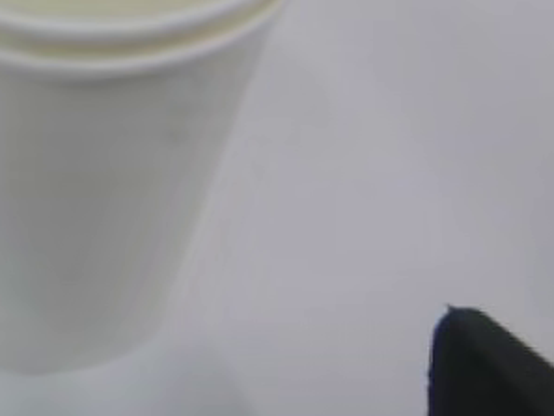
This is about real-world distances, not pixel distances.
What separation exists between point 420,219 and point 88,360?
0.08 m

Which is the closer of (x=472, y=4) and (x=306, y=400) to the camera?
(x=306, y=400)

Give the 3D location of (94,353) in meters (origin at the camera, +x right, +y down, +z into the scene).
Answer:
(-0.031, 0.025, 0.158)

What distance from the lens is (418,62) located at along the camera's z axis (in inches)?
9.66

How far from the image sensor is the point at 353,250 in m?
0.19

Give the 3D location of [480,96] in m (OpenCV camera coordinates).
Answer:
(0.051, -0.029, 0.241)

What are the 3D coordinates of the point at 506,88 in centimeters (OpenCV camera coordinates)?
(5.9, -3.1, 24.6)

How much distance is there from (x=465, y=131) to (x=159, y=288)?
0.10m

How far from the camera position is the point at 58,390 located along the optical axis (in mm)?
154

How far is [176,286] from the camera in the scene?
0.567 feet

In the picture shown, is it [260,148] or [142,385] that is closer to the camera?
[142,385]

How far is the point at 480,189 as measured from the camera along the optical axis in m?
0.22

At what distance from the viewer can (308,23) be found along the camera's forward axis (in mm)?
247

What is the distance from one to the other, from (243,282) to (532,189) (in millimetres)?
78

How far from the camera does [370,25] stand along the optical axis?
0.25 metres

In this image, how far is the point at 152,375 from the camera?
0.528 feet

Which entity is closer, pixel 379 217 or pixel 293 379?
pixel 293 379

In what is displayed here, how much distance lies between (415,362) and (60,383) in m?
0.07

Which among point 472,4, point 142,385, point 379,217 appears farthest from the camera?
point 472,4

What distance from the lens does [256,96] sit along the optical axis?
0.22 m

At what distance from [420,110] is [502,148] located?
21mm

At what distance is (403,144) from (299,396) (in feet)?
0.25

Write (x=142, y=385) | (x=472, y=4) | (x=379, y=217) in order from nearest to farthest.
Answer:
(x=142, y=385), (x=379, y=217), (x=472, y=4)
